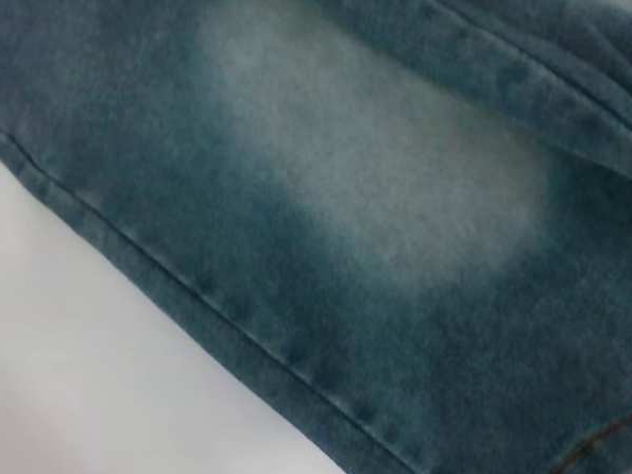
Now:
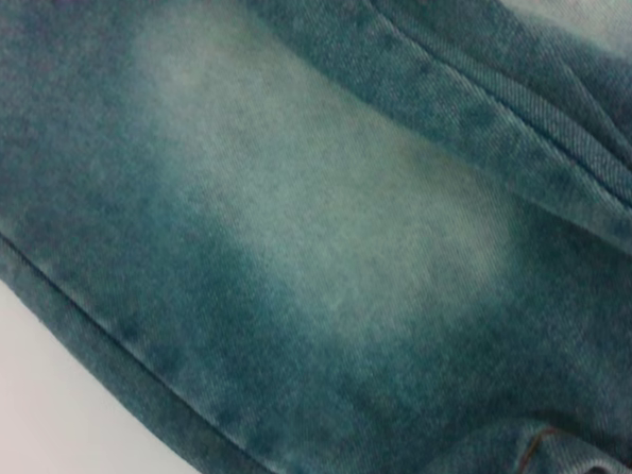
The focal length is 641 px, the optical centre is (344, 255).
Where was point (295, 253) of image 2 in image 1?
[351, 211]
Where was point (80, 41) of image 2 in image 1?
[151, 33]
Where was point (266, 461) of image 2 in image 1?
[330, 396]
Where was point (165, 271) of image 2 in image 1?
[235, 233]
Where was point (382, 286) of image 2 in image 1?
[431, 237]
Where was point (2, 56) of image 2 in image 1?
[83, 50]
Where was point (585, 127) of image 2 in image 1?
[613, 77]
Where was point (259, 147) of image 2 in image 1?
[315, 118]
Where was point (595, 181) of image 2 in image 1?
[621, 123]
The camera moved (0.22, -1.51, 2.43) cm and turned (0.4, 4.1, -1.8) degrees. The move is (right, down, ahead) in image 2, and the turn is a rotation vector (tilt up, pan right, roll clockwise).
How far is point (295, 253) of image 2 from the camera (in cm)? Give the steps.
In image 1: (351, 211)
Lens distortion: small
Without the rotation = (351, 211) rotated by (-0.4, -4.1, 1.8) degrees = (306, 215)
Shift in y = 215 − 253 = -38 px
Pixels from centre = 215 − 255 = -40 px
Depth = (focal length × move down − pixels from centre × move ahead) ÷ shift = (641 × (-1.51) − (-40) × 2.43) ÷ (-38) = (-967.91 − (-97.2)) ÷ (-38) = -870.71 ÷ (-38) = 22.9 cm
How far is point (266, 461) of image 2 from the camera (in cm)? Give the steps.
In image 1: (330, 396)
Lens distortion: small
Without the rotation = (330, 396) rotated by (-0.4, -4.1, 1.8) degrees = (279, 400)
Shift in y = 400 − 461 = -61 px
Pixels from centre = 400 − 255 = 145 px
Depth = (focal length × move down − pixels from centre × move ahead) ÷ shift = (641 × (-1.51) − 145 × 2.43) ÷ (-61) = (-967.91 − 352.35) ÷ (-61) = -1320.26 ÷ (-61) = 21.6 cm
